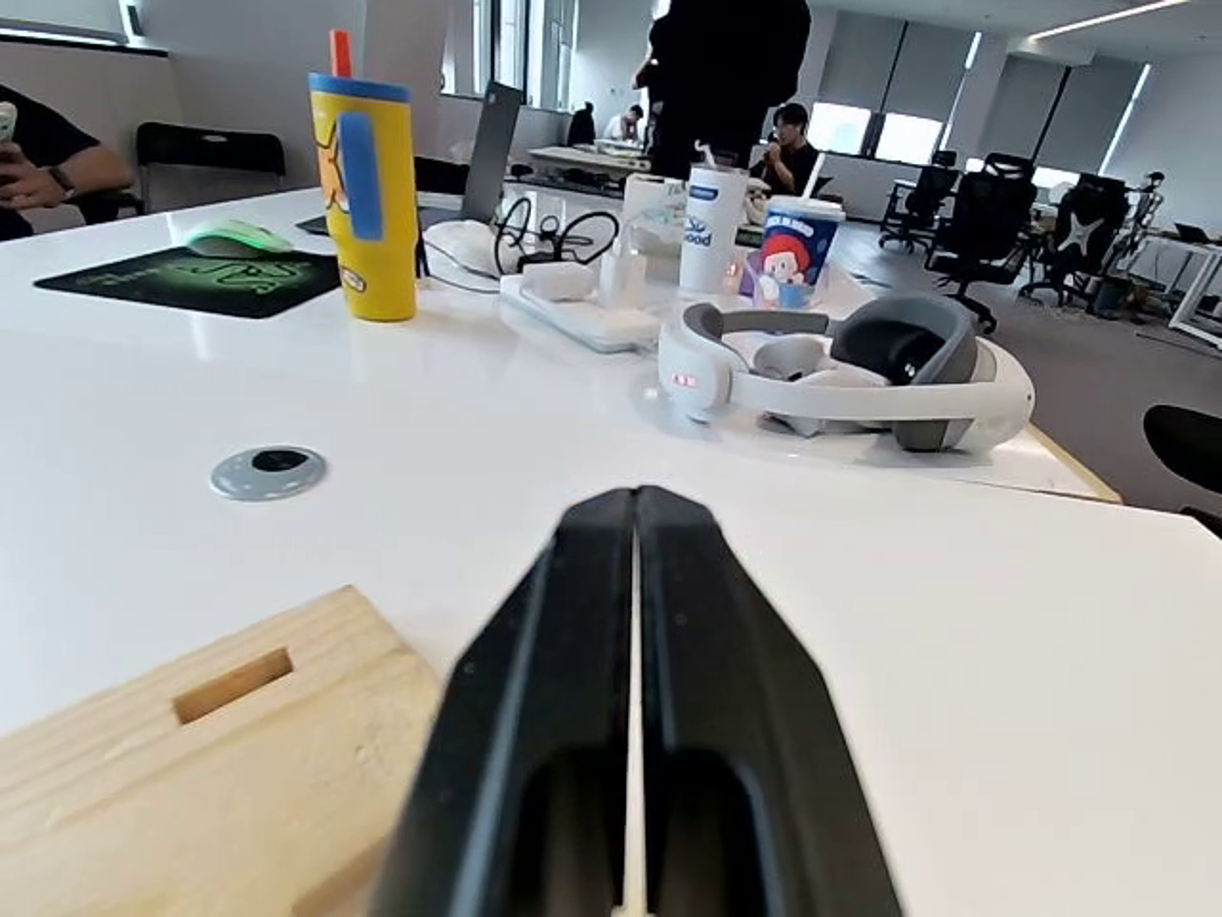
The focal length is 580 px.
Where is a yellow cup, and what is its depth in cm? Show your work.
Position in the image: (363, 119)
Edges: (325, 200), (414, 192)
Size in pixels = √((414 − 325)² + (200 − 192)²) = 89 px
Real size ≈ 8.1 cm
Distance from the camera = focal length × real size / size in pixels = 580 × 8.1 / 89 = 52.8 cm
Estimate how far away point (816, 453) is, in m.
0.452
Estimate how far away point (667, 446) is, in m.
0.435
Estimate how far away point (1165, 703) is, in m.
0.265
